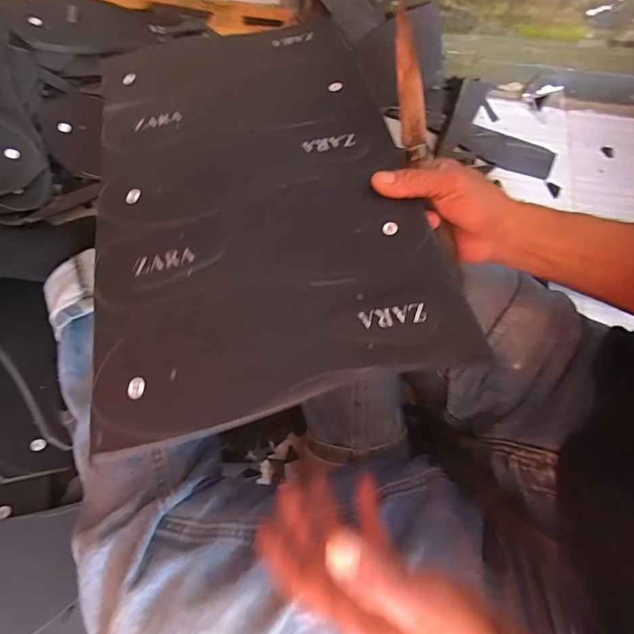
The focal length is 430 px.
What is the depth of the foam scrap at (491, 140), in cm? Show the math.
Opposite edges: (439, 132), (554, 159)
True span ~ 17.4 cm
Span in pixels = sqrt((554 - 439)**2 + (159 - 132)**2) = 118 px
Distance from the camera = focal length * true span / span in pixels = 430 * 17.4 / 118 = 63.4 cm
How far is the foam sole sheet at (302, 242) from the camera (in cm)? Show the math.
Opposite edges: (289, 26), (289, 408)
True span ~ 32.6 cm
Span in pixels = 408 - 26 = 382 px
Distance from the camera = focal length * true span / span in pixels = 430 * 32.6 / 382 = 36.7 cm
